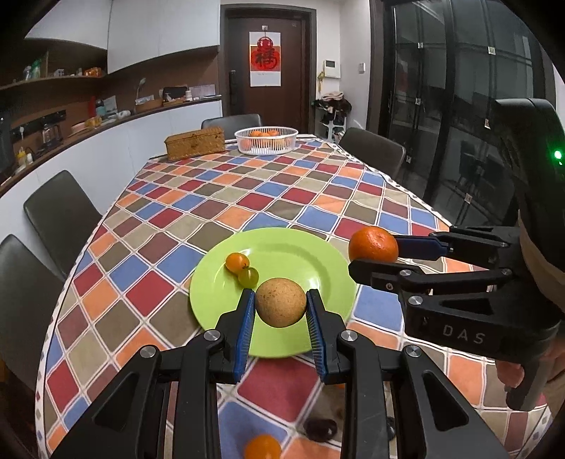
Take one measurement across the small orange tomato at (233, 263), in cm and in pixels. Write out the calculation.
Real size ≈ 3.1 cm
Edges: (227, 269), (245, 255)
Apparent size = sqrt((245 - 227)^2 + (269 - 255)^2) = 23 px
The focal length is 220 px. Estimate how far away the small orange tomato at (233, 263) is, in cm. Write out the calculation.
Depth = focal length * real size / apparent size = 220 * 3.1 / 23 = 29.7 cm
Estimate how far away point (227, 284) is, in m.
0.289
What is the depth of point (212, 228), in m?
0.403
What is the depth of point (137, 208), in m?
0.485
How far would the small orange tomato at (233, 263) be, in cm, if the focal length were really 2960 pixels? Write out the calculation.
Depth = focal length * real size / apparent size = 2960 * 3.1 / 23 = 399.0 cm
